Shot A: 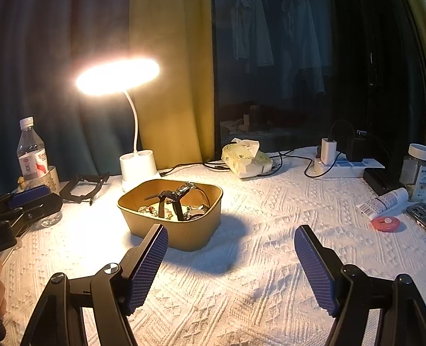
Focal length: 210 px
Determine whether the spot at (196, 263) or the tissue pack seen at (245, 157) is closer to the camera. Between the spot at (196, 263) and the tissue pack seen at (245, 157), the lens is nearest to the spot at (196, 263).
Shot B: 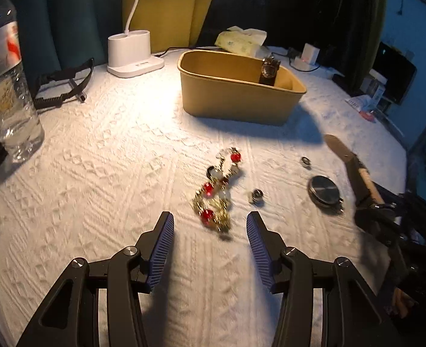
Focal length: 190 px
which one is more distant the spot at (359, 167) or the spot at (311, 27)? Of the spot at (359, 167) and the spot at (311, 27), the camera is farther from the spot at (311, 27).
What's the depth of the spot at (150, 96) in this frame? The distance between the camera and the spot at (150, 96) comes out to 0.235 m.
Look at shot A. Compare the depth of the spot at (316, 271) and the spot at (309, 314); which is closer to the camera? From the camera's viewpoint, the closer of the spot at (316, 271) and the spot at (309, 314) is the spot at (316, 271).
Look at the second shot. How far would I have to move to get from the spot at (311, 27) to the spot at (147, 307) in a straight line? The straight-line distance between the spot at (311, 27) and the spot at (147, 307) is 1.170 m.
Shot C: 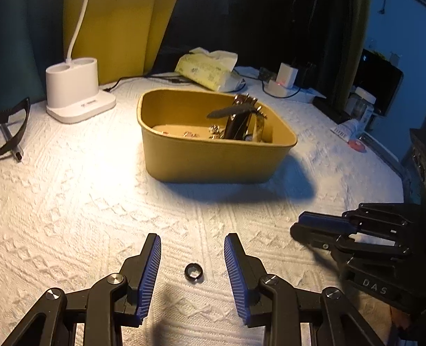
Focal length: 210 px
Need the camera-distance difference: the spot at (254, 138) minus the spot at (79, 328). The extra depth of the spot at (254, 138) over the spot at (79, 328) is 0.136 m.
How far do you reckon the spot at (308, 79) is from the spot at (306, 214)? The spot at (308, 79) and the spot at (306, 214) are 0.492 m apart.
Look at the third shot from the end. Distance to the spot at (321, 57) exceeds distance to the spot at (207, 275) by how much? Depth-wise, the spot at (321, 57) exceeds the spot at (207, 275) by 0.470 m.
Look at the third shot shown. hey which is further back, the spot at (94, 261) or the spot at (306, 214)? Comparing the spot at (306, 214) and the spot at (94, 261), the more distant object is the spot at (306, 214).
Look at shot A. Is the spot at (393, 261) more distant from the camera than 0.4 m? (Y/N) N
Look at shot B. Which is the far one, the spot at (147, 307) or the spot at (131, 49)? Of the two, the spot at (147, 307) and the spot at (131, 49), the farther is the spot at (131, 49).
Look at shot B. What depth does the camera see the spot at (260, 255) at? The spot at (260, 255) lies at roughly 0.089 m from the camera.
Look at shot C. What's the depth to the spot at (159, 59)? The range from the camera to the spot at (159, 59) is 0.457 m.
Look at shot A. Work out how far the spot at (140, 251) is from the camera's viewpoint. The photo places the spot at (140, 251) at a depth of 0.088 m.
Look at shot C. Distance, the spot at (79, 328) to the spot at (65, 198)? The real-world distance between the spot at (79, 328) and the spot at (65, 198) is approximately 0.114 m.
